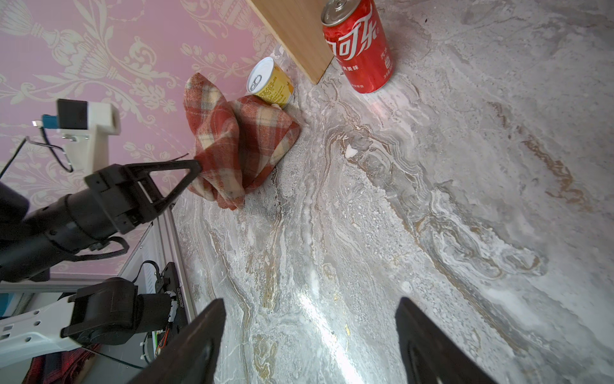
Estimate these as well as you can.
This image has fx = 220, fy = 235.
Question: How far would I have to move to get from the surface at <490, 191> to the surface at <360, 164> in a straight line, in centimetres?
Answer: 14.4 centimetres

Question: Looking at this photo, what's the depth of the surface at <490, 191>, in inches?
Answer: 8.3 inches

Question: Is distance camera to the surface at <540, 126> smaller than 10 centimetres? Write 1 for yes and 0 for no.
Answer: 0

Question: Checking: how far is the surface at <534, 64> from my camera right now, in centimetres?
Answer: 22.4 centimetres

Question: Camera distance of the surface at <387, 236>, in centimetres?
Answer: 25.5 centimetres

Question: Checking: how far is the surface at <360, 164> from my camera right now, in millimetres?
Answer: 305 millimetres

